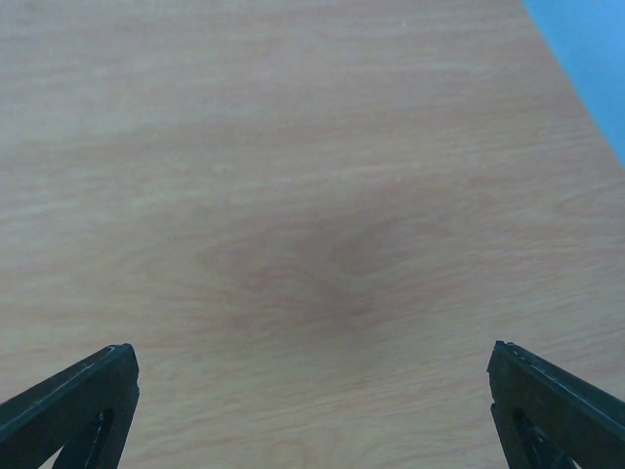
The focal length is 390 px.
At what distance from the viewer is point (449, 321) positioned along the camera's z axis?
211 mm

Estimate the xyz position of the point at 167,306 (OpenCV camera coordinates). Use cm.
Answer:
(-7.7, 4.0, 20.8)

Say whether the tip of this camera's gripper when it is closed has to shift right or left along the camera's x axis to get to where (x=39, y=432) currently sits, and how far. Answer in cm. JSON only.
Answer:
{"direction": "left", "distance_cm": 4.5}

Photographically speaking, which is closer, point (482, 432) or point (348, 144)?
point (482, 432)

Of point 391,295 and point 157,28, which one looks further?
point 157,28

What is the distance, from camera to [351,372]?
0.20m

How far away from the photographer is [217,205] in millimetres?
235

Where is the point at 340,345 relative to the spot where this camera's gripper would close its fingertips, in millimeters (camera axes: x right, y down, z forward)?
(16, 26, 108)

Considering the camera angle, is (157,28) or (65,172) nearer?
(65,172)

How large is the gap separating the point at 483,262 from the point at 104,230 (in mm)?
225

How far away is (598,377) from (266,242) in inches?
7.64

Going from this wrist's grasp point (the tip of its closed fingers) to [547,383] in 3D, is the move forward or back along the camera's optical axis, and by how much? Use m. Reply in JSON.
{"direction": "back", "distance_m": 0.023}

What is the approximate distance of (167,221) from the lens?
22.9 centimetres

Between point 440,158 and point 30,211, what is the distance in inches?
10.23

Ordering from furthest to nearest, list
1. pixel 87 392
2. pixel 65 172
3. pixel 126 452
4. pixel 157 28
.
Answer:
pixel 157 28 > pixel 65 172 > pixel 126 452 > pixel 87 392

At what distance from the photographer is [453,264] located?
226mm

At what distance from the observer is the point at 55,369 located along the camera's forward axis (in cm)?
19.1

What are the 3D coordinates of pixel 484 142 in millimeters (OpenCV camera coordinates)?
(122, -62, 266)

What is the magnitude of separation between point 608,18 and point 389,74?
184 mm

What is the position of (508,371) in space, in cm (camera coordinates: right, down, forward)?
(4.4, 3.1, 8.4)

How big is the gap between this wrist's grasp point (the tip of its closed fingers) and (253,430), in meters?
0.11

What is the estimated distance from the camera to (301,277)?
0.22 m

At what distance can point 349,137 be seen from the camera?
0.859 ft

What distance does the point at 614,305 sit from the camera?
0.22m

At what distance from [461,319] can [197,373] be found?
14.4cm

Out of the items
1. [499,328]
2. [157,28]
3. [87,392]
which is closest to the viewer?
[87,392]
